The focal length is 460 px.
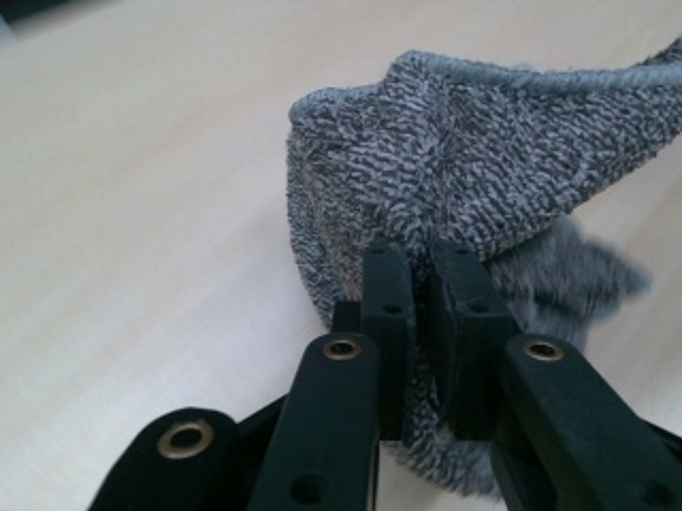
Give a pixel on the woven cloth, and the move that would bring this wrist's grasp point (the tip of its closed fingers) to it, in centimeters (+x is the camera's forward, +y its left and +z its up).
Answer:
(457, 169), offset (1.9, -1.6, 3.3)

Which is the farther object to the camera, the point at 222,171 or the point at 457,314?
the point at 222,171

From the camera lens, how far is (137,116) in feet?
1.001

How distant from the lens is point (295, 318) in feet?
0.708

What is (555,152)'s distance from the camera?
122 mm

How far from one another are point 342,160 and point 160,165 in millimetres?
182

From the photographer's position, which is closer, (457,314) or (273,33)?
(457,314)

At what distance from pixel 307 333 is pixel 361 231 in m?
0.093

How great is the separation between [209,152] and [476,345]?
241 mm

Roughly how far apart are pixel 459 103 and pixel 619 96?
4.5 cm

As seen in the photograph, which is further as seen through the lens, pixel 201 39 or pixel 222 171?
pixel 201 39

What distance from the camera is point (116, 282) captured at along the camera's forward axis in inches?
9.18

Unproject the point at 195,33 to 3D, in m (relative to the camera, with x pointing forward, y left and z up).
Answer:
(0.360, 0.110, 0.170)

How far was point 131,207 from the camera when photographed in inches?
10.25

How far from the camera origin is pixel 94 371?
20.8 cm

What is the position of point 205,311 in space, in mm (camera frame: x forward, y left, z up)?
(221, 63, -26)

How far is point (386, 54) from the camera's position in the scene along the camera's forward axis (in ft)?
1.089

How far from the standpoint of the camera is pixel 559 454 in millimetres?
54
